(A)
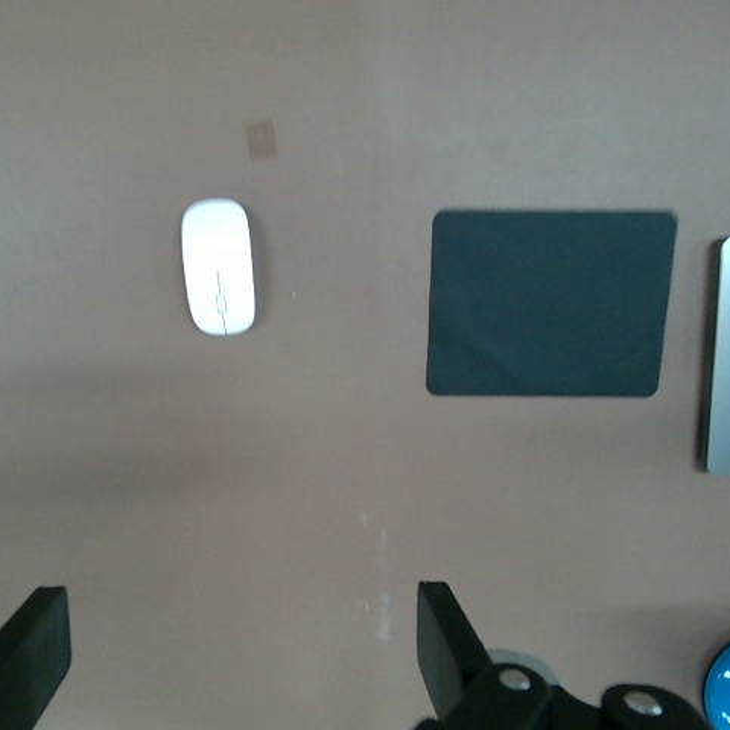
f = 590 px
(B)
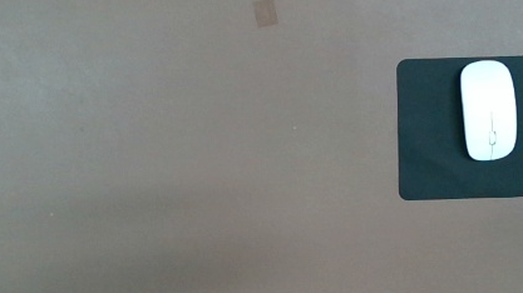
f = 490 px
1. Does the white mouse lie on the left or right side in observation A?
Left
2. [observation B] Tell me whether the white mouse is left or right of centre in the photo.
Right
